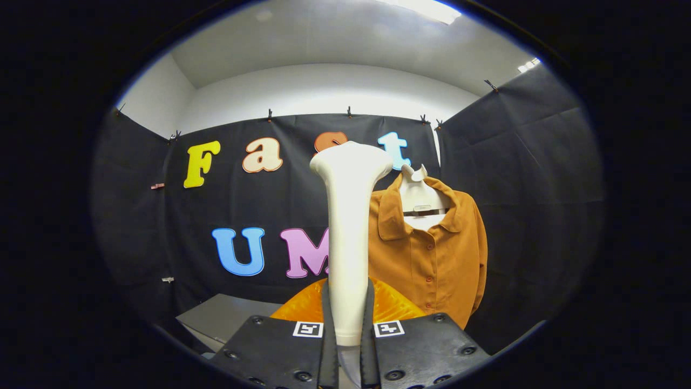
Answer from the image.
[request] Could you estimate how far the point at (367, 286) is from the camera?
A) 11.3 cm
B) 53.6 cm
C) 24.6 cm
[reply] A
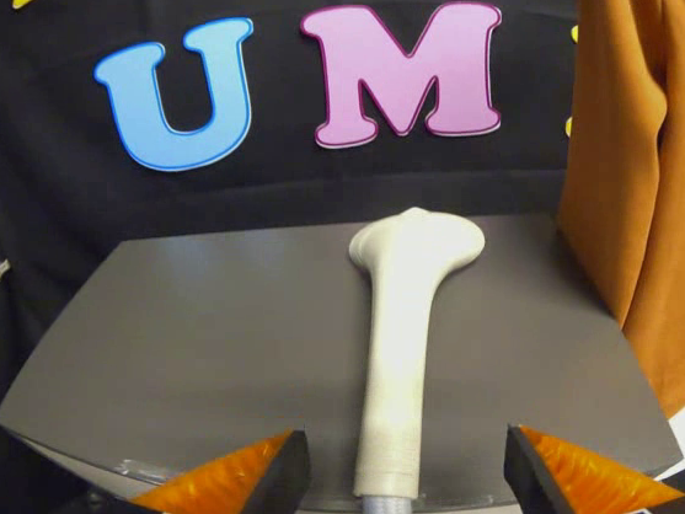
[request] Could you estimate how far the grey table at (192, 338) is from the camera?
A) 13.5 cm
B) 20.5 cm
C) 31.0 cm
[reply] C
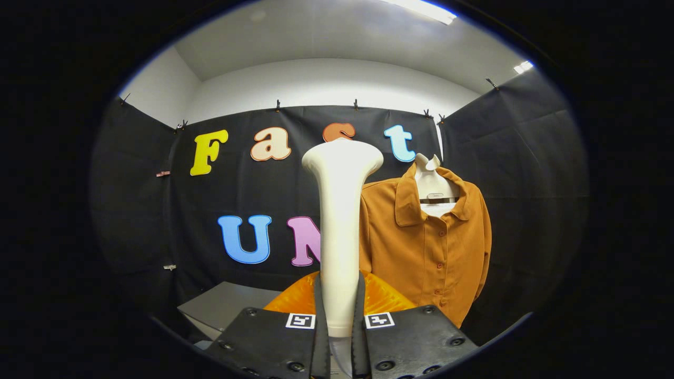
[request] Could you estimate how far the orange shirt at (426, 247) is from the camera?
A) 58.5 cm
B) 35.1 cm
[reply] B
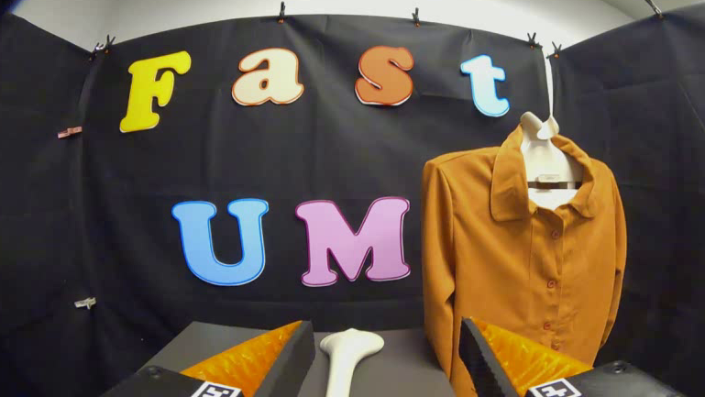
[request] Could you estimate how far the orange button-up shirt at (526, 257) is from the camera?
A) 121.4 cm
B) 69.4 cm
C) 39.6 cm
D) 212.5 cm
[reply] C
